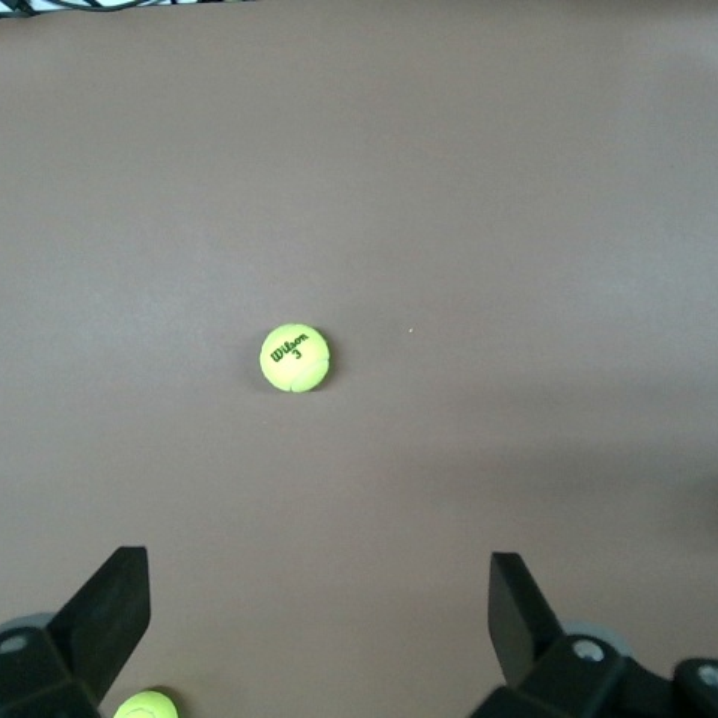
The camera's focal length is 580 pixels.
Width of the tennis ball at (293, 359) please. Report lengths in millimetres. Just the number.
66
